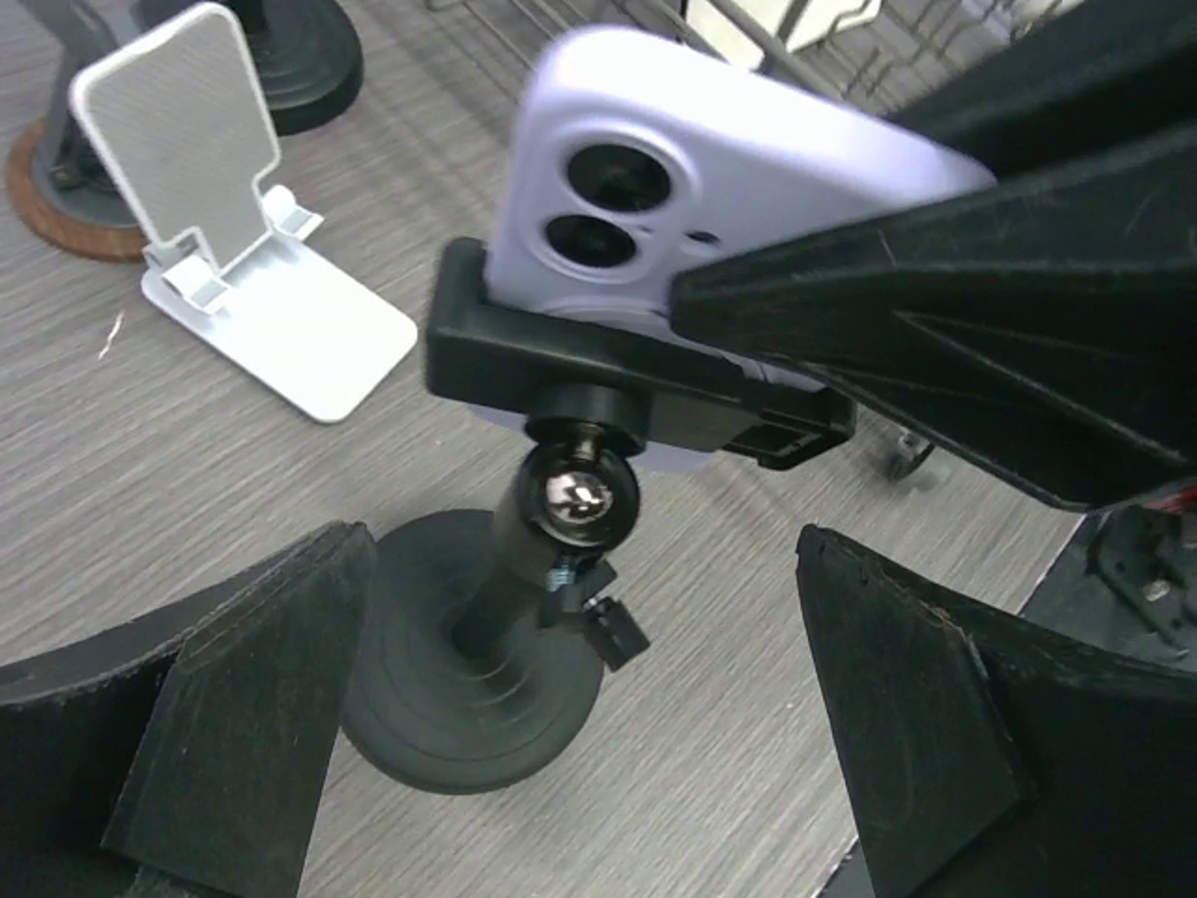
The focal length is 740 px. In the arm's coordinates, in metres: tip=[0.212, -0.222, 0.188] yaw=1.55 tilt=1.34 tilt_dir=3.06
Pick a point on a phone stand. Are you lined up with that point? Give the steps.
Phone stand: pixel (496, 631)
Going straight down, the gripper lands at: (583, 542)
Offset right in the picture ≈ 0.001 m
Offset up in the picture ≈ 0.011 m (measured parallel to the ground, though from here the point appears below the landing spot)
Picture right, in the arm's axes = (cos(yaw), sin(yaw)) = (cos(1.55), sin(1.55)) = (0.021, 1.000)
Picture up, in the arm's axes = (-sin(yaw), cos(yaw)) = (-1.000, 0.021)
Move = offset right · picture right + offset up · picture up = 0.001 · (0.021, 1.000) + 0.011 · (-1.000, 0.021) = (-0.011, 0.001) m
New position = tip + move = (0.212, -0.222) + (-0.011, 0.001) = (0.201, -0.221) m
Distance to move = √((-0.011)² + 0.001²) = 0.011 m
Lined up (within 0.02 m)? 0.011 < 0.02, so yes
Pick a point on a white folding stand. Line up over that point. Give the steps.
White folding stand: pixel (173, 113)
Going straight down, the gripper lands at: (583, 542)
Offset right in the picture ≈ -0.128 m
Offset up in the picture ≈ 0.163 m
Picture right, in the arm's axes = (cos(yaw), sin(yaw)) = (cos(1.55), sin(1.55)) = (0.021, 1.000)
Picture up, in the arm's axes = (-sin(yaw), cos(yaw)) = (-1.000, 0.021)
Move = offset right · picture right + offset up · picture up = -0.128 · (0.021, 1.000) + 0.163 · (-1.000, 0.021) = (-0.166, -0.125) m
New position = tip + move = (0.212, -0.222) + (-0.166, -0.125) = (0.046, -0.347) m
Distance to move = √((-0.166)² + (-0.125)²) = 0.208 m
Lined up already (within 0.02 m)? 0.208 ≥ 0.02, so no
